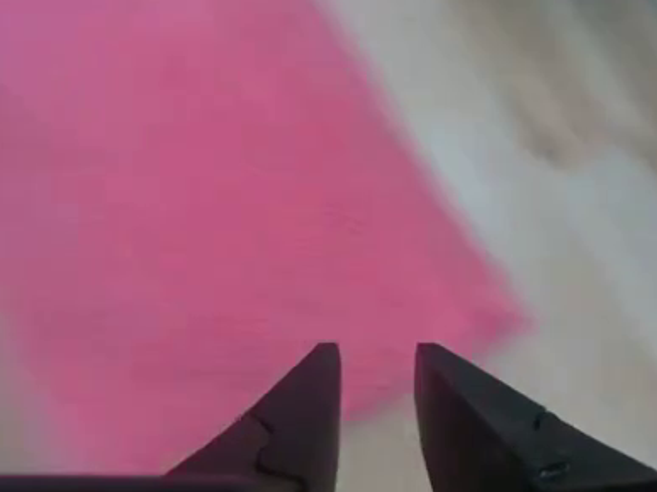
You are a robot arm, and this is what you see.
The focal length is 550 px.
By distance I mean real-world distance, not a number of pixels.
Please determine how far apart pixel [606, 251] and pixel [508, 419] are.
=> About 0.148 meters.
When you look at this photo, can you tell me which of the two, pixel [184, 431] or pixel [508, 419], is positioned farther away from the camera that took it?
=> Pixel [184, 431].
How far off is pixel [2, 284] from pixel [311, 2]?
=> About 0.146 meters.
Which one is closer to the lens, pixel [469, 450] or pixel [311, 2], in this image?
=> Pixel [469, 450].
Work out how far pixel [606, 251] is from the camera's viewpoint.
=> About 0.196 meters.
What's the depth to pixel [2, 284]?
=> About 0.182 meters.
